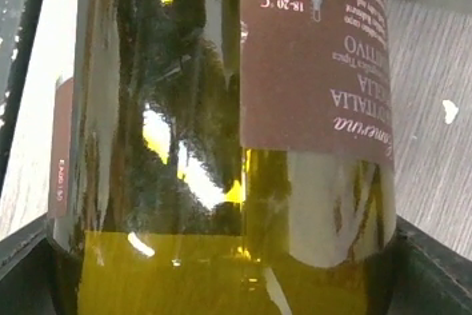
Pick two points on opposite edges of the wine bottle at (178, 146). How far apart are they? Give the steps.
True size ≈ 6.7 cm
Opposite edges: (54, 146), (391, 146)
Size in pixels = 391 - 54 = 337 px
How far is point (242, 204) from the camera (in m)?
0.10
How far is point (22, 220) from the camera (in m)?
0.28
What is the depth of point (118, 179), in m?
0.10
